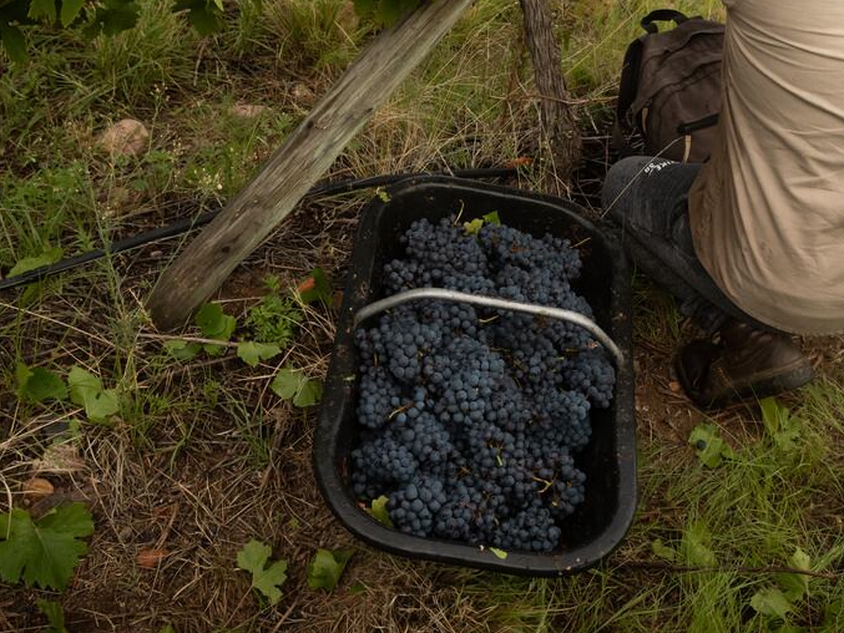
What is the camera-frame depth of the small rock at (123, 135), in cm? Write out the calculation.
Edge pixels: (98, 138), (150, 138)
Physical span parallel to the image plane ≈ 14.4 cm
Apparent span = 150 - 98 = 52 px
Focal length ≈ 1000 px
Distance from the camera = focal length × physical span / apparent span = 1000 × 14.4 / 52 = 276.9 cm
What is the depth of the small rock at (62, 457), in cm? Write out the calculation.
Edge pixels: (34, 466), (84, 462)
Physical span parallel to the image plane ≈ 10.3 cm
Apparent span = √((84 - 34)² + (466 - 462)²) = 50 px
Distance from the camera = focal length × physical span / apparent span = 1000 × 10.3 / 50 = 206.0 cm
